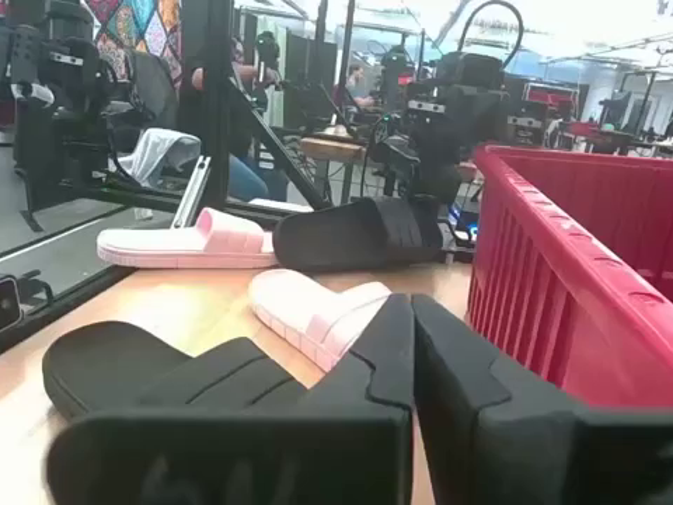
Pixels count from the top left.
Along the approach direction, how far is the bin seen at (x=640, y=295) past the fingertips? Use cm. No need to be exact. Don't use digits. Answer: Three centimetres.
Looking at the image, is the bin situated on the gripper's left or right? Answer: Right.
